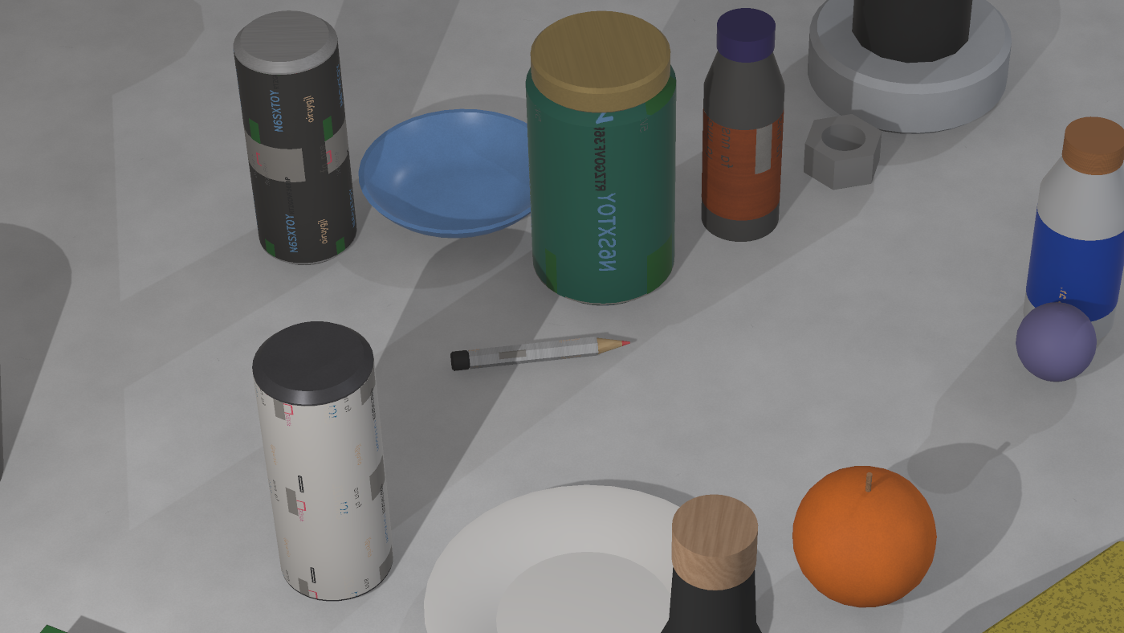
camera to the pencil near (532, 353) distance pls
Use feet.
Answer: Its depth is about 4 feet.
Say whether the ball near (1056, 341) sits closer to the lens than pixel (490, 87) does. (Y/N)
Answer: Y
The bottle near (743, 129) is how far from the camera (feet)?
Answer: 4 feet, roughly.
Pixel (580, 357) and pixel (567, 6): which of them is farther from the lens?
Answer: Pixel (567, 6) is further away.
